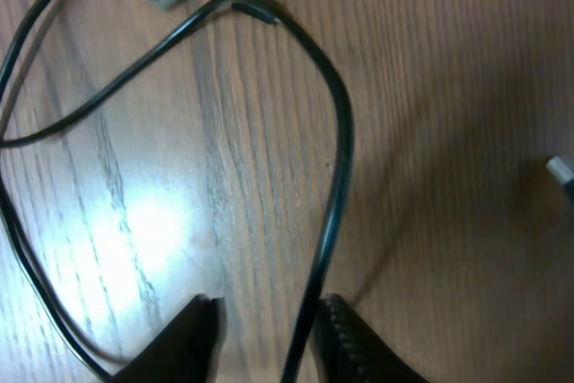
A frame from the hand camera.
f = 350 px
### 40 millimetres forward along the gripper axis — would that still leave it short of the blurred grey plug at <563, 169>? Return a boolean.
True

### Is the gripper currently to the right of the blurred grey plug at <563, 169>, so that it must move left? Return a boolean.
False

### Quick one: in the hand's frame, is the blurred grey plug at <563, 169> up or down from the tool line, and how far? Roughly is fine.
Up 7 millimetres

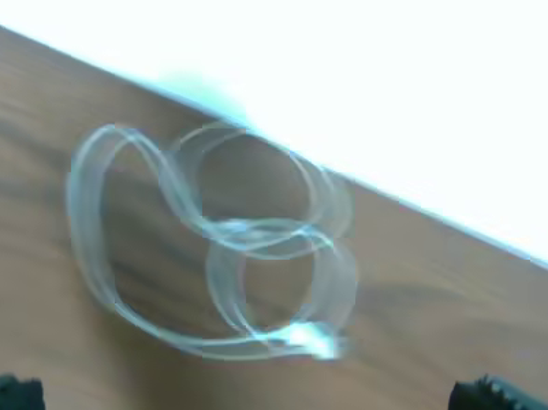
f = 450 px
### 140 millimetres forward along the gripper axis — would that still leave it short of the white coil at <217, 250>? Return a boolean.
True

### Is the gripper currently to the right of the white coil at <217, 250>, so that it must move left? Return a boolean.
True

